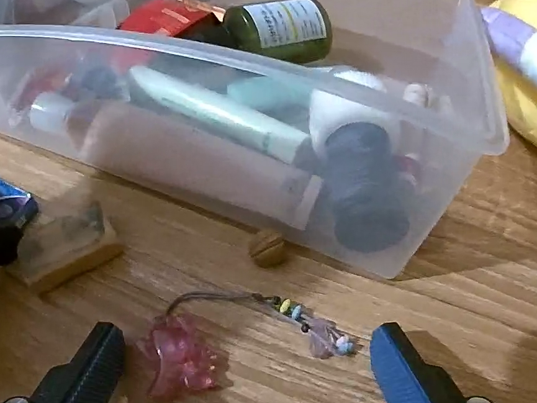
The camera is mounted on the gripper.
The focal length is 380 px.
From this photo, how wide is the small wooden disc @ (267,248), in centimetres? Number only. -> 1.4
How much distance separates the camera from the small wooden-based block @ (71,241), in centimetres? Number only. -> 13.6
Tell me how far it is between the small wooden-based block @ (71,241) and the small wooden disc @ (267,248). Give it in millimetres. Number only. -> 75
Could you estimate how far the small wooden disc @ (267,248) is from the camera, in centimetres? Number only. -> 13.8
